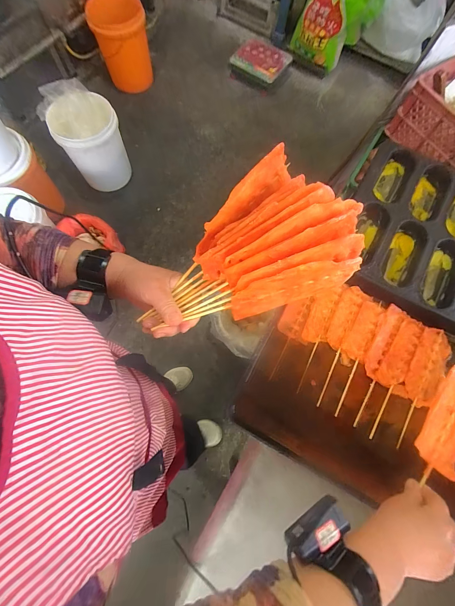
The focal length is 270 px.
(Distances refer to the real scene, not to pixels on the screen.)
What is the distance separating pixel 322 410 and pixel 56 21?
2.254m

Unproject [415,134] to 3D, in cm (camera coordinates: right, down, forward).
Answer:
(66.6, -59.8, 95.1)

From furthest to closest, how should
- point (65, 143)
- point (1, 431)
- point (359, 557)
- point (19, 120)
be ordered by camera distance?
point (19, 120) → point (65, 143) → point (359, 557) → point (1, 431)

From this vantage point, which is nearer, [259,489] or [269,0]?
[259,489]

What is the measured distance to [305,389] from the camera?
0.558m

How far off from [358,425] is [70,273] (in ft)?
1.891

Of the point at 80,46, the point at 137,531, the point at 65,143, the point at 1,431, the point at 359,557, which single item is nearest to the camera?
the point at 1,431

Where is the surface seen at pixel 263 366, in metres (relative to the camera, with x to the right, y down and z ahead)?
(0.075, 0.132, 0.558)

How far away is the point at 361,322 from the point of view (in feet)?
1.931

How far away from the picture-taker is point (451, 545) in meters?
0.303

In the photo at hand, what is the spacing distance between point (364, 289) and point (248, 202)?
0.401m

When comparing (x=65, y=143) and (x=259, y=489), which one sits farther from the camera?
(x=65, y=143)

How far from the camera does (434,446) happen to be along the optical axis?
385mm

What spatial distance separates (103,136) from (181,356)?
1.067 meters

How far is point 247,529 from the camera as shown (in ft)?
1.635

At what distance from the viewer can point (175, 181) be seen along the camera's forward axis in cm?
171.3

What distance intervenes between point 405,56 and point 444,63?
4.234 ft

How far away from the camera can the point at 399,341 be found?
22.66 inches

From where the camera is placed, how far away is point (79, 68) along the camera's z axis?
160.9cm

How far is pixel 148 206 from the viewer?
1.495m

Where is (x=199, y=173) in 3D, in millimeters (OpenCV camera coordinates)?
(-176, -800, 1659)

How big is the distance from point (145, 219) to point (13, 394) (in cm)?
143.4
